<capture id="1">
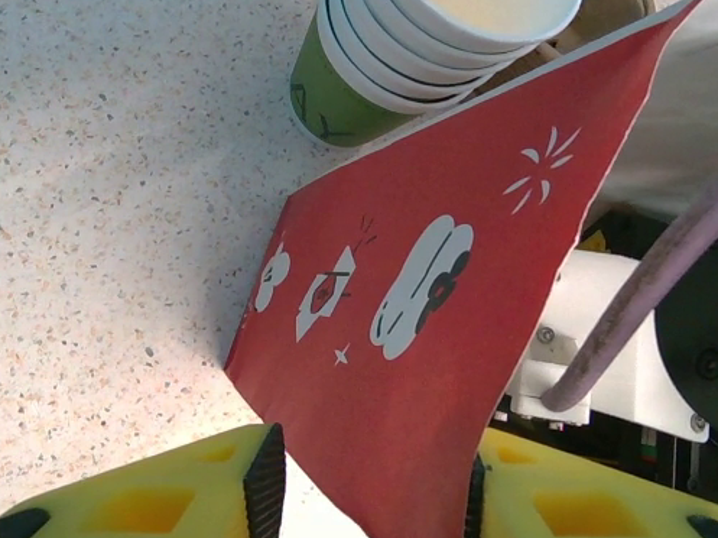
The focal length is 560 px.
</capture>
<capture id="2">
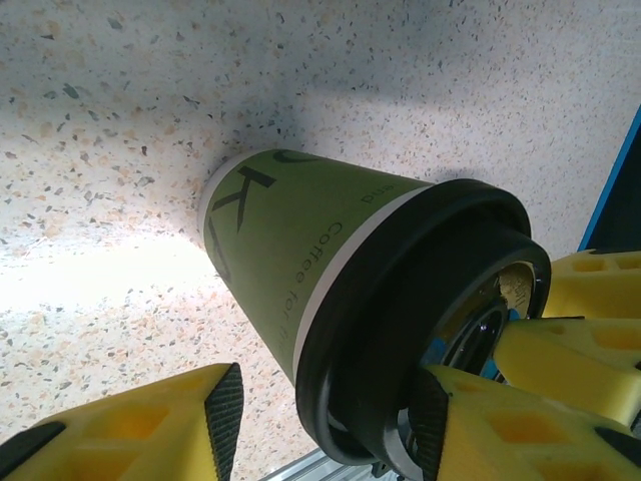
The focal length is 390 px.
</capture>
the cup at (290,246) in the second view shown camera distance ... 102 mm
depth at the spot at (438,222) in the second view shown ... 85 mm
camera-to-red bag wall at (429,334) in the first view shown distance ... 107 mm
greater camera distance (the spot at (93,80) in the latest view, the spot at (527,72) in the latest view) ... the spot at (527,72) in the latest view
